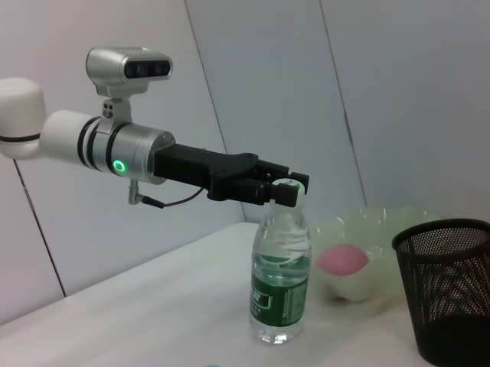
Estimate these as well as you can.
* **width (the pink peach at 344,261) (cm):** 5.8
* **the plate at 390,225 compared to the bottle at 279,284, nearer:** bottle
